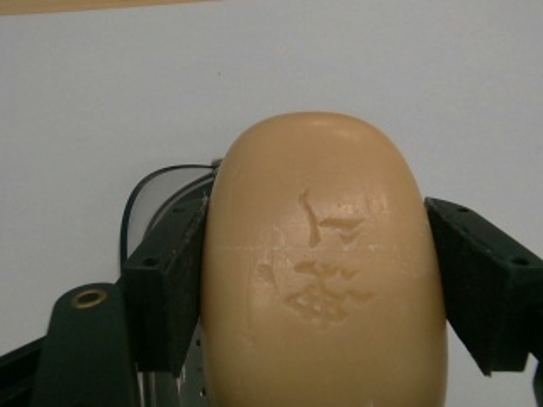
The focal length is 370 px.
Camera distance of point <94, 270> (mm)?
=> Depth: 174 millimetres.
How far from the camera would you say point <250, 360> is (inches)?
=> I'd estimate 2.7 inches.
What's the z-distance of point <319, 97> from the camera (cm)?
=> The depth is 24.3 centimetres.
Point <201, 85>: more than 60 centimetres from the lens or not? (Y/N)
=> N.
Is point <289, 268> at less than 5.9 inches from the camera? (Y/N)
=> Y.
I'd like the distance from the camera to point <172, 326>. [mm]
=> Maybe 68 millimetres.
